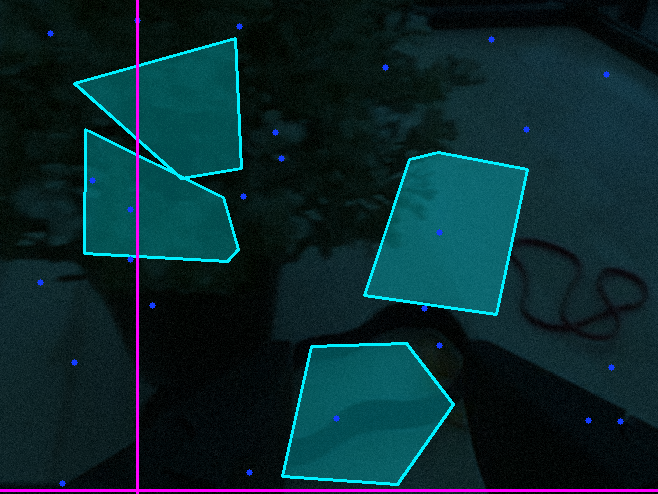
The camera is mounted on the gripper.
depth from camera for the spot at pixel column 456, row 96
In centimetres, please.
52.8 cm
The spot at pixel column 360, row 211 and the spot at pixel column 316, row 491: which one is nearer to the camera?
the spot at pixel column 360, row 211
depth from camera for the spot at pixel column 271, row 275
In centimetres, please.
23.3 cm
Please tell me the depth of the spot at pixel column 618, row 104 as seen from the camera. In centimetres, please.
52.1 cm
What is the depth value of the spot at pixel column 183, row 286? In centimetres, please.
14.1 cm
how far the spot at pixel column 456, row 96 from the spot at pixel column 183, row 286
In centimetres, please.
43.7 cm
